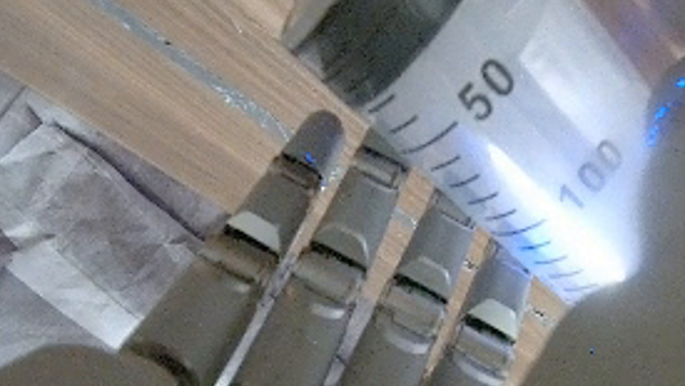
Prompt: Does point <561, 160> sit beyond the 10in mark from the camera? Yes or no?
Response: no

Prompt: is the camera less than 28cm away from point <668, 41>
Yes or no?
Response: yes

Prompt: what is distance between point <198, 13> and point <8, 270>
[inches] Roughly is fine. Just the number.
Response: 13

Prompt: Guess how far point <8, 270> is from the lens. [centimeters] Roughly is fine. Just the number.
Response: 46

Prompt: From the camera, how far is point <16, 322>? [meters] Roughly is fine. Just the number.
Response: 0.46

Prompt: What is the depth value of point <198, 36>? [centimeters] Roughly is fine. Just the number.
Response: 25

